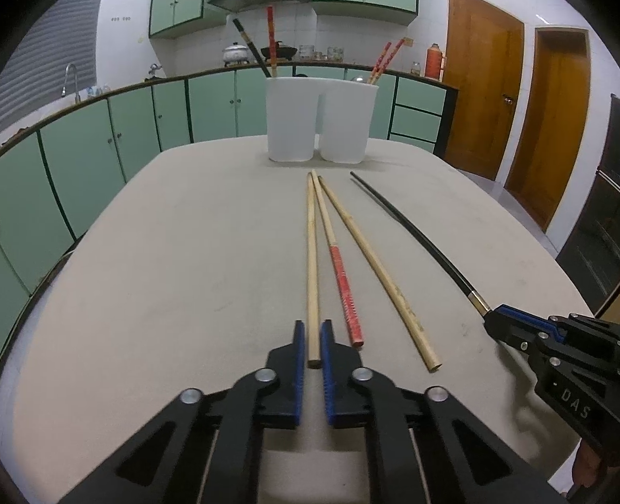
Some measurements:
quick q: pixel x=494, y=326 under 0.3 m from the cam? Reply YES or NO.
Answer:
YES
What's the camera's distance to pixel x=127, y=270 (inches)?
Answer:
Roughly 6.2 in.
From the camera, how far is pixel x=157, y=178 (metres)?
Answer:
Its depth is about 0.298 m.
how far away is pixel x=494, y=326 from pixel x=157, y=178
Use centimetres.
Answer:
It comes to 42.1 cm.
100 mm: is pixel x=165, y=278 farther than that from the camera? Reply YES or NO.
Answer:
YES
